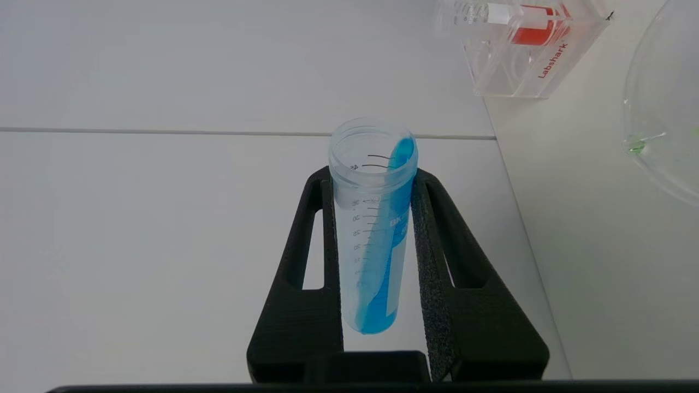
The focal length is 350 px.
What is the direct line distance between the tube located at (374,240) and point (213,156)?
around 31.8 cm
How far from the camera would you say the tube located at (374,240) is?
around 13.2 cm
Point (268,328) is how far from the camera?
around 7.3 cm
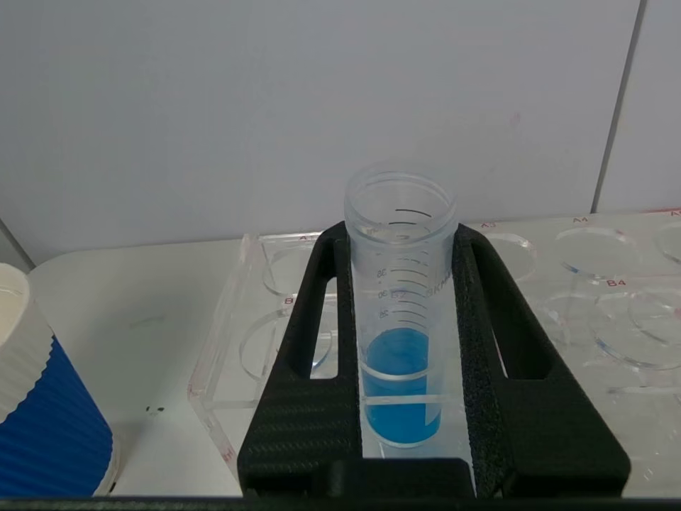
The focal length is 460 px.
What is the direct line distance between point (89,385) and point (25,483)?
around 9.9 cm
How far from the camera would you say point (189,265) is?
around 33.3 cm
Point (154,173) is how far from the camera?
around 29.8 cm
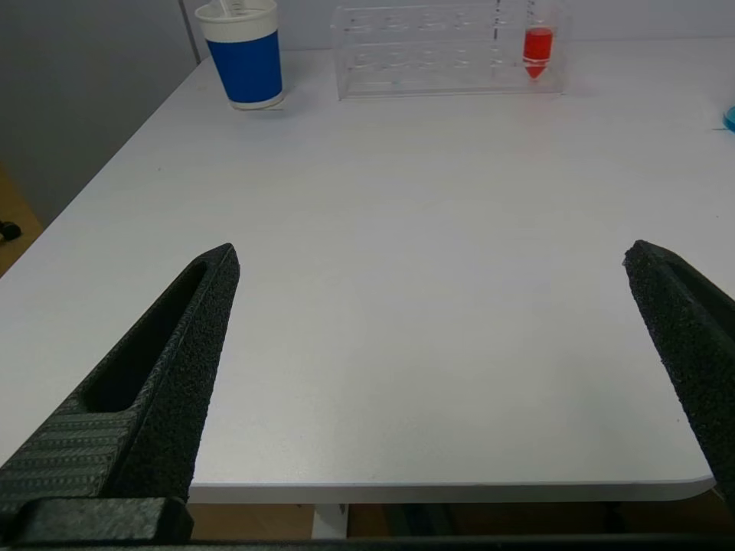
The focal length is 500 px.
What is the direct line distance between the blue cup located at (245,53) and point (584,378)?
around 43.0 cm
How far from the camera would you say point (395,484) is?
around 21.6 cm
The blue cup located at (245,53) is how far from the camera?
around 48.9 cm
